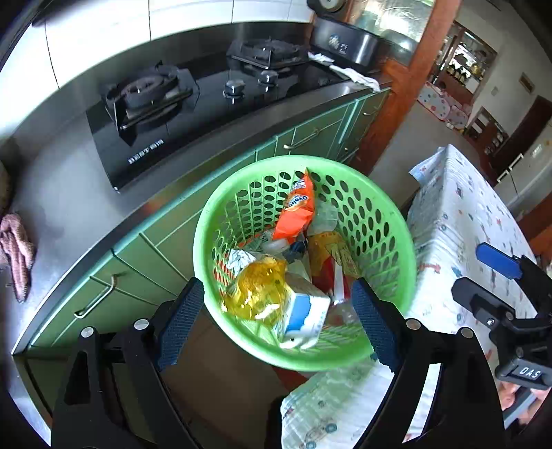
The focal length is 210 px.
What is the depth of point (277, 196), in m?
0.33
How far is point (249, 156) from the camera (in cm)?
39.5
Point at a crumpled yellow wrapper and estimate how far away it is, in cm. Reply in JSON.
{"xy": [257, 290], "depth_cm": 18.7}
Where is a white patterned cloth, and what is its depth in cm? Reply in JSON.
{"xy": [459, 221], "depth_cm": 30.6}
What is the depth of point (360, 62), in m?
0.57
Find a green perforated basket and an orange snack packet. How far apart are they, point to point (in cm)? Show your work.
Green perforated basket: pixel (397, 242), depth: about 25.8 cm
Orange snack packet: pixel (297, 211), depth: about 25.7 cm
Difference across the image: about 14.6 cm
Depth difference = 25.8 - 25.7 = 0.1 cm
Distance = sqrt(difference across the image^2 + depth difference^2) = sqrt(14.6^2 + 0.1^2) = 14.6 cm
